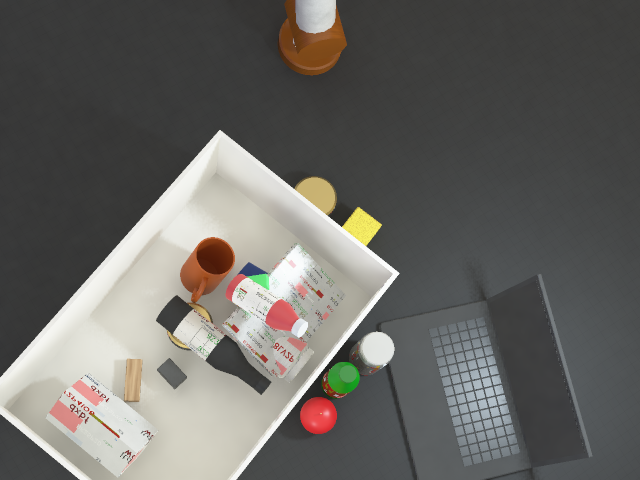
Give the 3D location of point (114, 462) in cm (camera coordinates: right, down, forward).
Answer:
(-35.3, 38.2, 193.8)

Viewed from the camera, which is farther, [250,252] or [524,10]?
[524,10]

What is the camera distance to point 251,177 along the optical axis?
80.55 inches

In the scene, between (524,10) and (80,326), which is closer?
(80,326)

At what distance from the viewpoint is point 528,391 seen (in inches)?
81.80

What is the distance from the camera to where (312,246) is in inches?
84.46

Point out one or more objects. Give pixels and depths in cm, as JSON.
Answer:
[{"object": "block", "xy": [172, 373], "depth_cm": 204.3}, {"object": "laptop", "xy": [486, 387], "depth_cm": 213.3}]

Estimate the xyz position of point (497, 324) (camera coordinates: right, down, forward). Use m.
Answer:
(0.337, 0.161, 2.146)

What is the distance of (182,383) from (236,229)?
30.9cm

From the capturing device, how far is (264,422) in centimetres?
207.5

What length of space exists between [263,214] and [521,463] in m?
0.675

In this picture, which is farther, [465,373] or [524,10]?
[524,10]

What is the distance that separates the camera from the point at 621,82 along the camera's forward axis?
7.657 ft

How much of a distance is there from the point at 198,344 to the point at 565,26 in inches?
40.21

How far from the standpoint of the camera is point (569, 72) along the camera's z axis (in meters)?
2.324

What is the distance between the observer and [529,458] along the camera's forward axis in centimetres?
211.0

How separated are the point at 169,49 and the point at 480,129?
2.098ft

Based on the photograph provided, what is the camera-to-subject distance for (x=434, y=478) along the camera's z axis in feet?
6.825
